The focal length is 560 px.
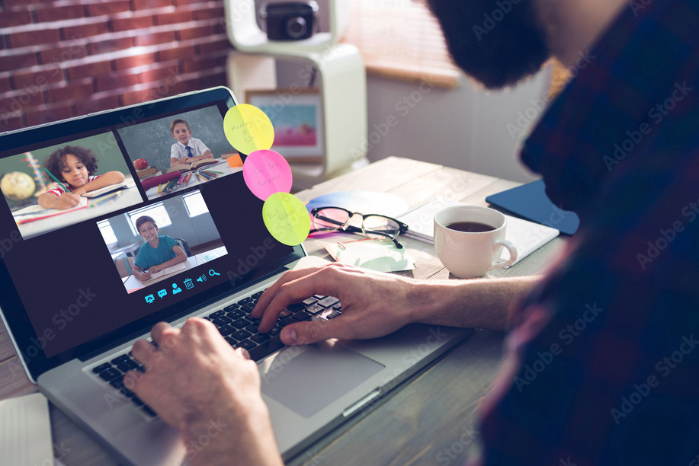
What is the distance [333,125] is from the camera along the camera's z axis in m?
2.32

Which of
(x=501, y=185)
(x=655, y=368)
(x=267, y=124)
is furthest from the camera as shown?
(x=501, y=185)

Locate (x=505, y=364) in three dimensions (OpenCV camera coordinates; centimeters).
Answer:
(19, 16, 67)

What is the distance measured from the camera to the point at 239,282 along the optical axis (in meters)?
0.80

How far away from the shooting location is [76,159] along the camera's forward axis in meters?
0.70

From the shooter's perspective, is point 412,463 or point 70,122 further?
point 70,122

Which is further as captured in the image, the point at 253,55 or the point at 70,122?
the point at 253,55

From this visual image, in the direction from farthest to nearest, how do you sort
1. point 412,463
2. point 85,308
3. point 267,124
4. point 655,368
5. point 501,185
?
point 501,185, point 267,124, point 85,308, point 412,463, point 655,368

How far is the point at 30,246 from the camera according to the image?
0.64 metres

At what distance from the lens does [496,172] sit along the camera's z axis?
2.54 metres

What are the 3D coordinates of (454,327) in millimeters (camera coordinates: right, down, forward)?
(138, 125, 742)

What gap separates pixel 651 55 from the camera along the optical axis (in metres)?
0.41

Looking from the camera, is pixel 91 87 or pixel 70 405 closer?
pixel 70 405

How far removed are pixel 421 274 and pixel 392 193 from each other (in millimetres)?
396

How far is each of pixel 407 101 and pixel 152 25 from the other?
121 cm

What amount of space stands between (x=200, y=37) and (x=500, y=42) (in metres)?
2.24

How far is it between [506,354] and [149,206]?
494 mm

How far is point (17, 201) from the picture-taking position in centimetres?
64

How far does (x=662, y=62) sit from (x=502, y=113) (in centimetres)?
211

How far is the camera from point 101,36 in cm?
231

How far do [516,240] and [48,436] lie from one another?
77cm

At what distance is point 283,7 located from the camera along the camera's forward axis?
2298 mm

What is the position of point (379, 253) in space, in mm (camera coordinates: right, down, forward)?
(52, 35, 967)
